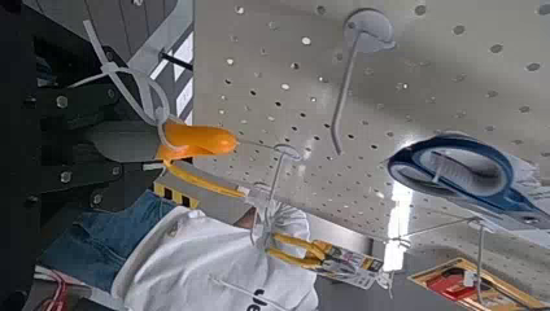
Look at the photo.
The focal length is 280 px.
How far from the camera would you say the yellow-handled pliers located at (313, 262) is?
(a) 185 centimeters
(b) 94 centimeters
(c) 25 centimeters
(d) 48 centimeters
(d) 48 centimeters
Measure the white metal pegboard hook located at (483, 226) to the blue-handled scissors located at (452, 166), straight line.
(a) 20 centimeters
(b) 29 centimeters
(b) 29 centimeters
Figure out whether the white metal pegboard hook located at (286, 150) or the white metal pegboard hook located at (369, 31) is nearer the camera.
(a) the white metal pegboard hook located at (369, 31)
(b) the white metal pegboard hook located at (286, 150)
(a) the white metal pegboard hook located at (369, 31)
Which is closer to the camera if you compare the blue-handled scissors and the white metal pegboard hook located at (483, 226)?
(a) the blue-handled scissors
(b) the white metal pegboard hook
(a) the blue-handled scissors
